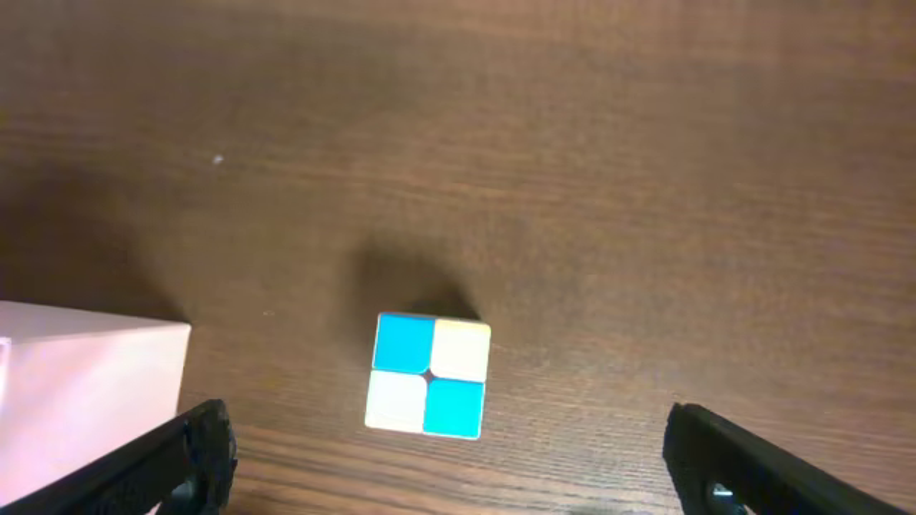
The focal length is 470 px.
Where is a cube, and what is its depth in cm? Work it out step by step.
Position in the image: (431, 356)
Edges: (422, 432), (434, 317)
Size in pixels = √((434 - 422)² + (432 - 317)²) = 116 px
Real size ≈ 5.0 cm
Depth = focal length × real size / size in pixels = 470 × 5.0 / 116 = 20.3 cm
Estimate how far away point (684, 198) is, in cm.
26.2
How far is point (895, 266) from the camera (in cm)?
25.8
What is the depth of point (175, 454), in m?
0.075
